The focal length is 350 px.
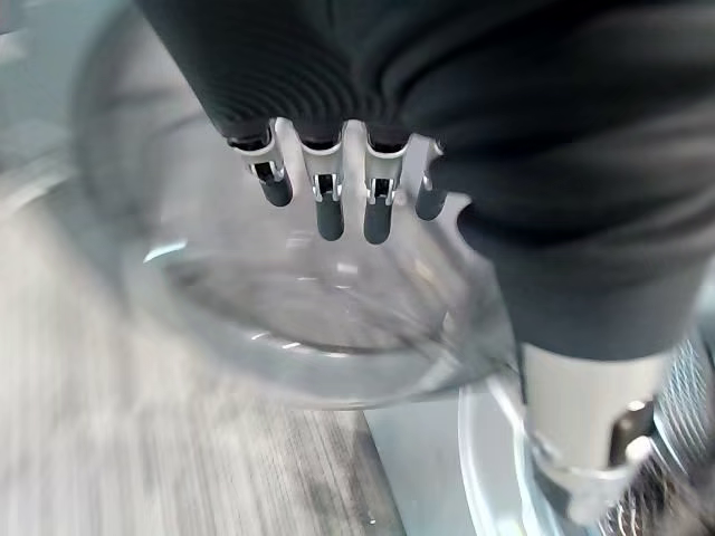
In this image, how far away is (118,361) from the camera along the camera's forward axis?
0.53 metres

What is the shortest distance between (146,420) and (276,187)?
1.597ft

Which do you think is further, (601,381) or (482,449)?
(482,449)

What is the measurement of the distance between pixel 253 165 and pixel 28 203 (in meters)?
0.71

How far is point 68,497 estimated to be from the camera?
41.7 centimetres

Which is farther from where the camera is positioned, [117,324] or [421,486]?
[117,324]

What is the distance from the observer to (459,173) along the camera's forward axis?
64 millimetres

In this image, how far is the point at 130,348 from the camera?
0.55m

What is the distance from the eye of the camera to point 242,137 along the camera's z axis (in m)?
0.11

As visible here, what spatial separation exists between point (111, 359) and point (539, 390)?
0.62 metres

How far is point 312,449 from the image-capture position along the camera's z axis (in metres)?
0.56

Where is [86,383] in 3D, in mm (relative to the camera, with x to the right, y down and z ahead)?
(-395, 134, 496)

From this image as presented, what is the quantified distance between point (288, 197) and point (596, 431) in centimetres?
16.0

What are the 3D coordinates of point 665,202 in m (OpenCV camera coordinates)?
(0.042, -0.012, 0.049)

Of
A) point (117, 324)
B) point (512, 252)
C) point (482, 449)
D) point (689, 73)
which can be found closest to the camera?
point (689, 73)

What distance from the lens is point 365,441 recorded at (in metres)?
0.59

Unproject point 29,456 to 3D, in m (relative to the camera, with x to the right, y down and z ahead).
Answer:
(-0.413, 0.206, 0.425)

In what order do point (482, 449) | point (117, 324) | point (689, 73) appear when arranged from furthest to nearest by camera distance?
1. point (117, 324)
2. point (482, 449)
3. point (689, 73)

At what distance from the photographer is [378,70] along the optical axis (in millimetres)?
61

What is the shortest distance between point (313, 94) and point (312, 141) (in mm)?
41

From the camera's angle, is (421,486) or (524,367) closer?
(524,367)

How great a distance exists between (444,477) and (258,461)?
0.889ft

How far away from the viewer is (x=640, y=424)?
68 mm
